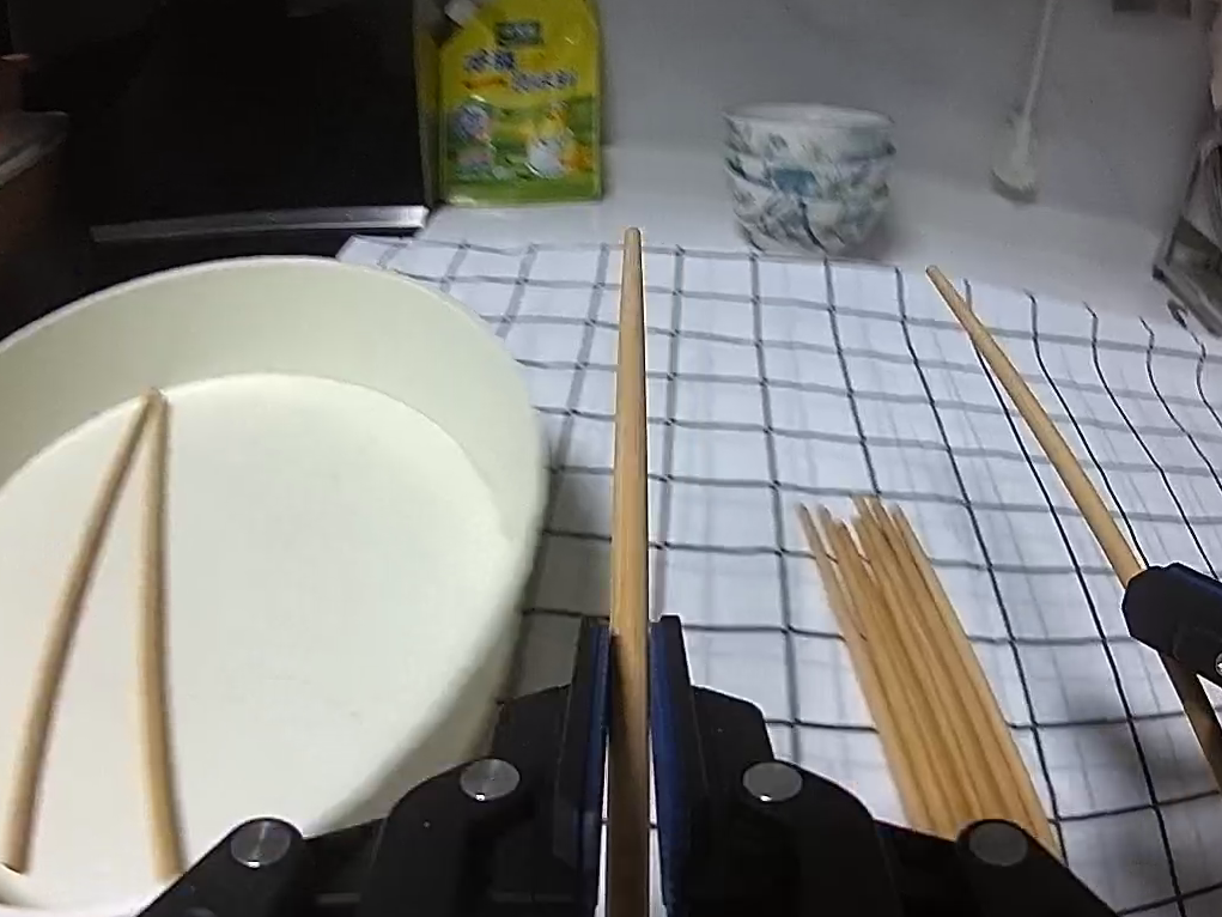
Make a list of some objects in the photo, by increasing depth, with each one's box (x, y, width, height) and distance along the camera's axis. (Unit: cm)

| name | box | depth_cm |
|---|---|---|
| blue white bowl | [724, 104, 170, 65] | 42.0 |
| blue white bowl | [724, 148, 170, 50] | 43.4 |
| blue white bowl | [725, 154, 167, 101] | 45.6 |

